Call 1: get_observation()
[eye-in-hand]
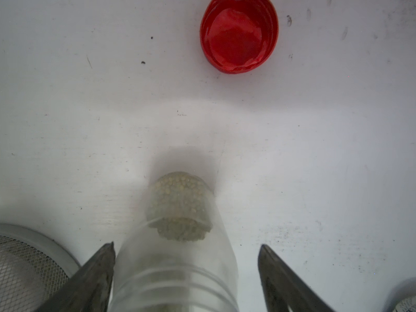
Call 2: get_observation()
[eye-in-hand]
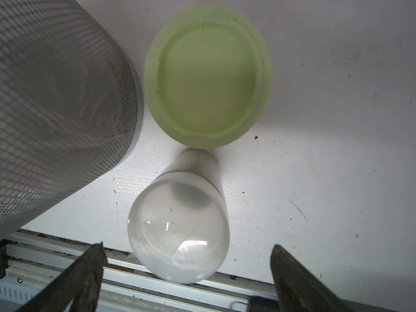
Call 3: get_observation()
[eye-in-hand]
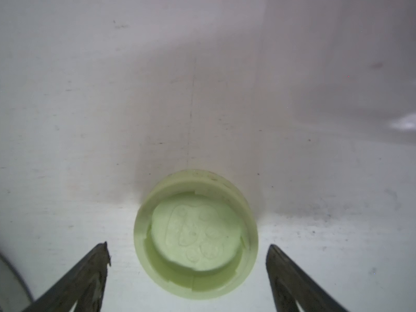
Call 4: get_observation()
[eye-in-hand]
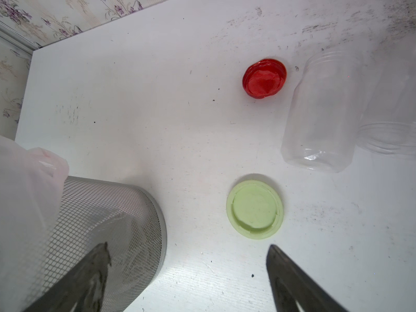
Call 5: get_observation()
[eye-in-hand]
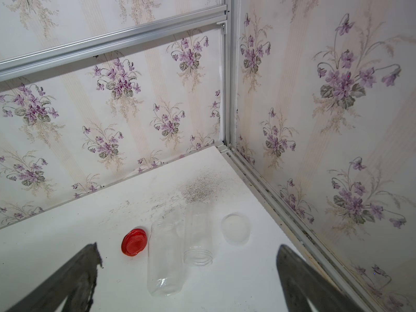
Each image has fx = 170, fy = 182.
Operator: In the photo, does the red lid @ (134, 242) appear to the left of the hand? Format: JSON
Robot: {"result": true}
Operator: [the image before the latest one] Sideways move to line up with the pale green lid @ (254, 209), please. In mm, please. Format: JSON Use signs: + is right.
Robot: {"right_mm": 102}
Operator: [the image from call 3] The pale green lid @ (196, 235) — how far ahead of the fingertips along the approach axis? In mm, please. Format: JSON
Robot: {"result_mm": 21}
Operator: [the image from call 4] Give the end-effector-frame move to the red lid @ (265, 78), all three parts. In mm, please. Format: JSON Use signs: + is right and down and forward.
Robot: {"right_mm": 129, "down_mm": -64, "forward_mm": 251}
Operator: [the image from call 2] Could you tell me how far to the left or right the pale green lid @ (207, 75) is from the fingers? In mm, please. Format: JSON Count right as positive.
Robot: {"right_mm": 13}
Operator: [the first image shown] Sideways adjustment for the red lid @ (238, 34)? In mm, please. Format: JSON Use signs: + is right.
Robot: {"right_mm": 46}
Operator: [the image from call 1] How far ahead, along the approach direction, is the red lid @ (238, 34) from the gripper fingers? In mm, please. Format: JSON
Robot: {"result_mm": 124}
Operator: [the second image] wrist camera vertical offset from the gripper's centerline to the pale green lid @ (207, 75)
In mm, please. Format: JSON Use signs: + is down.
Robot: {"down_mm": -80}
